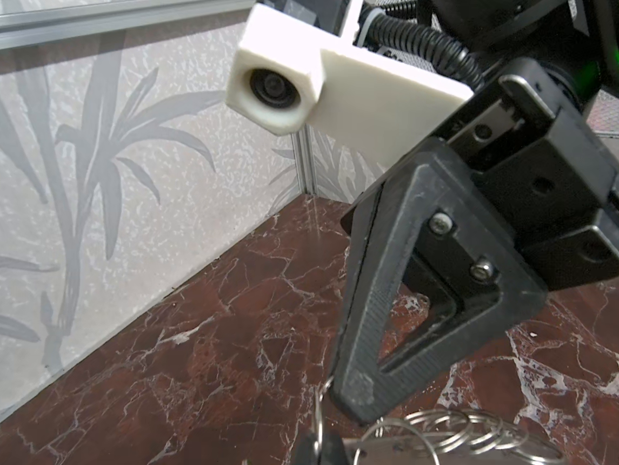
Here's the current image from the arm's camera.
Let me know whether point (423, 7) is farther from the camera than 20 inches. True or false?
False.

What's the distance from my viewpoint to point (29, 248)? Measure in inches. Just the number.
19.6

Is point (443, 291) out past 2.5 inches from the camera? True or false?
True.

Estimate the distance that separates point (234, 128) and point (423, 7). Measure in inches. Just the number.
23.6

